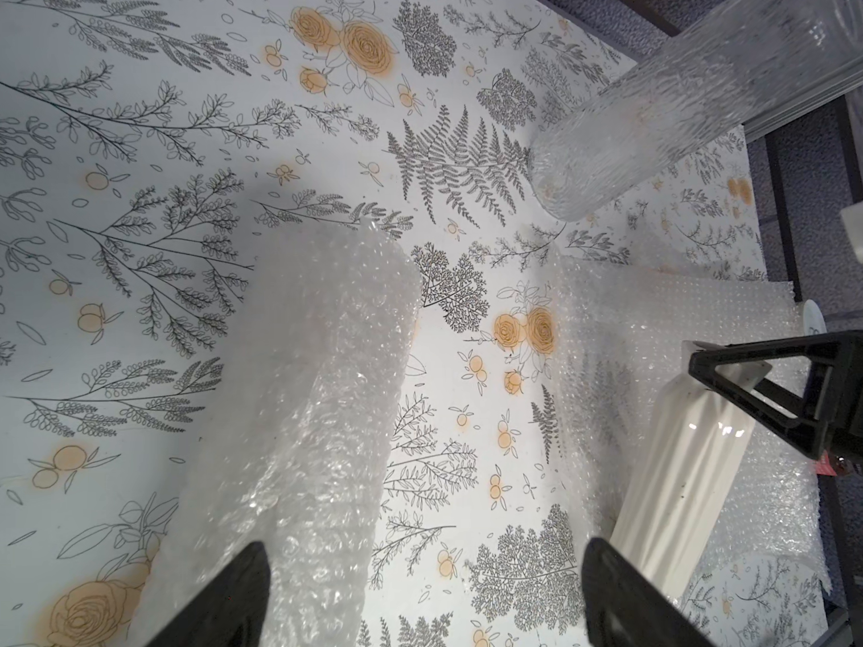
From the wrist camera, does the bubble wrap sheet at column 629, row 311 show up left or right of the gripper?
Right
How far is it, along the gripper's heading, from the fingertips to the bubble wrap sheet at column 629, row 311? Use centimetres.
~31.1 centimetres
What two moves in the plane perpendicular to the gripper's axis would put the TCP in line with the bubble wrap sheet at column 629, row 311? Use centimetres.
22.0 centimetres to the right / 7.0 centimetres down
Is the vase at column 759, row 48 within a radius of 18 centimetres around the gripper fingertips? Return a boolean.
False
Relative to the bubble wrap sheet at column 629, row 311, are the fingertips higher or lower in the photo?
Lower
